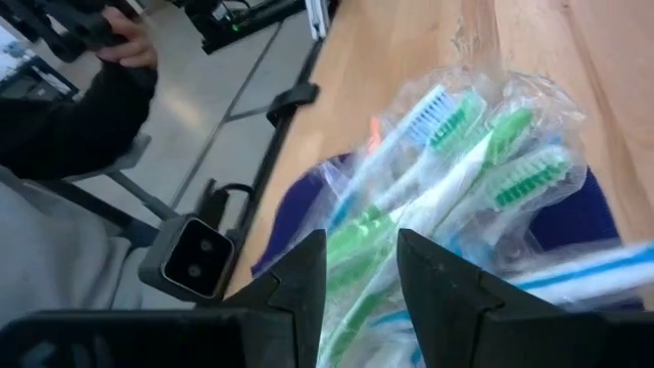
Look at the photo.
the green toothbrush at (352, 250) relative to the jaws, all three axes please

0.1 cm to the left; 1.7 cm down; 2.1 cm forward

